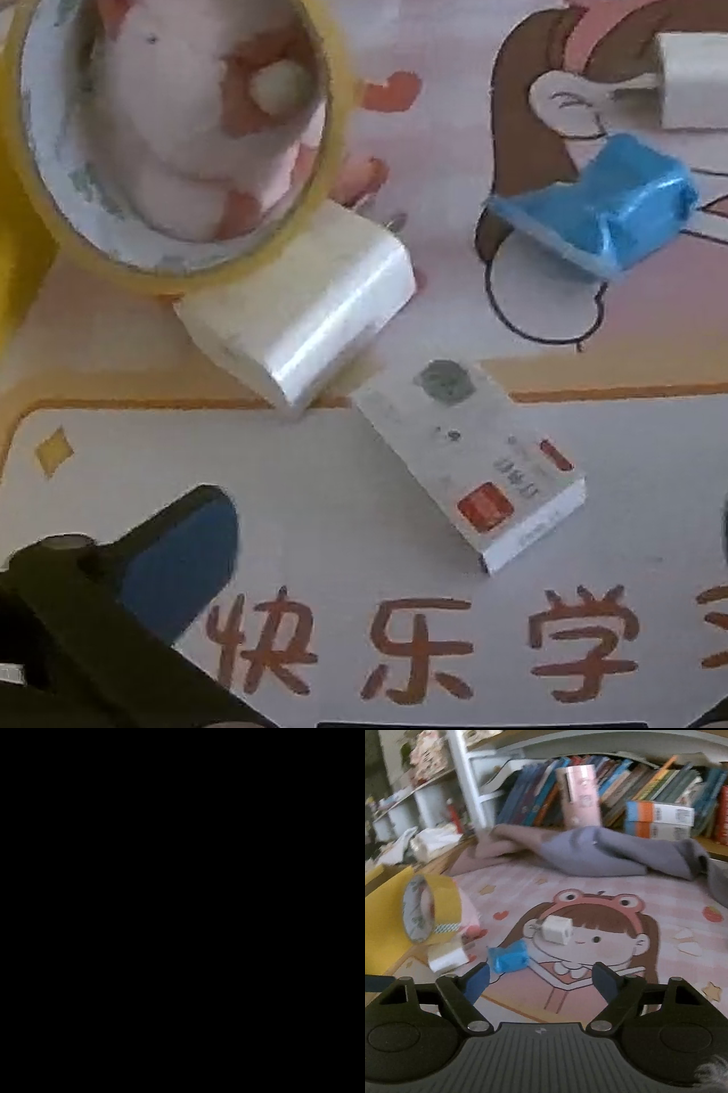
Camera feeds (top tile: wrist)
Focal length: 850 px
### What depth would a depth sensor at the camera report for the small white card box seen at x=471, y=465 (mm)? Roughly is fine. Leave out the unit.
193

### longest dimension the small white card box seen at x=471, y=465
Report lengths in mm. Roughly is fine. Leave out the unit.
56

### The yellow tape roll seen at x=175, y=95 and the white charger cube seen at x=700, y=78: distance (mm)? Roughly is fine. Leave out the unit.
161

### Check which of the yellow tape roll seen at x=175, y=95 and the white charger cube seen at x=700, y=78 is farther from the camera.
white charger cube

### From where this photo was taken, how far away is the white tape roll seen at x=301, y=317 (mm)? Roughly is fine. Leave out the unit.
209

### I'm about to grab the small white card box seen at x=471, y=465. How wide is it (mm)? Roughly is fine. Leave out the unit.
30

